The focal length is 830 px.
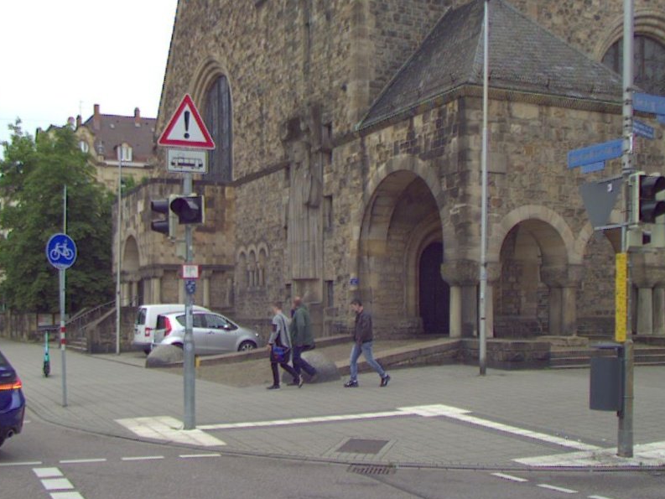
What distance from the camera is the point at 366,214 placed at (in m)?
25.7

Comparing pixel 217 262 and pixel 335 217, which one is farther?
pixel 217 262

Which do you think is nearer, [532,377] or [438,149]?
[532,377]

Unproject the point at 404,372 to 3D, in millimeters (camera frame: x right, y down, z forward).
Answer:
(1573, 2635, 18554)

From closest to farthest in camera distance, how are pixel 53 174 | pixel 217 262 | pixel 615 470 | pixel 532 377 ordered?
1. pixel 615 470
2. pixel 532 377
3. pixel 217 262
4. pixel 53 174

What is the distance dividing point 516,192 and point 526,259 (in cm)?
744

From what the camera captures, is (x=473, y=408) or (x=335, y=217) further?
(x=335, y=217)

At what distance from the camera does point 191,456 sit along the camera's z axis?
9.13m

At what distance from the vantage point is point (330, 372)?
17630 mm

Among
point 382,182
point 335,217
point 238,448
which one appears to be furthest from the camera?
point 335,217

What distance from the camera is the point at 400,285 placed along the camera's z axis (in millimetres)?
26427

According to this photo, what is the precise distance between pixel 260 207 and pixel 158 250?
457 cm

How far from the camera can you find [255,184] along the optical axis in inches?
1305

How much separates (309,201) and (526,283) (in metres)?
7.78

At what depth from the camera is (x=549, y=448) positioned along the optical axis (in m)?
10.2

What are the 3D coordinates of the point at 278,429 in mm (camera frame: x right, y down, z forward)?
(-748, 2385, 11305)

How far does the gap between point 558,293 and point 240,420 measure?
13340 mm

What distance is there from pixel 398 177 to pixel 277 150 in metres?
7.73

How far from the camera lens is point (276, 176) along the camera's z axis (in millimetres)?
31339

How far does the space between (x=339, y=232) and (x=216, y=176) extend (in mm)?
13723

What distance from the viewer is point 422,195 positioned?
26.4 meters

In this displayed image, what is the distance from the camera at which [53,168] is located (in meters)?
45.7

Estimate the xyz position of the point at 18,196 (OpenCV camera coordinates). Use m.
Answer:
(-18.69, -3.10, 48.32)
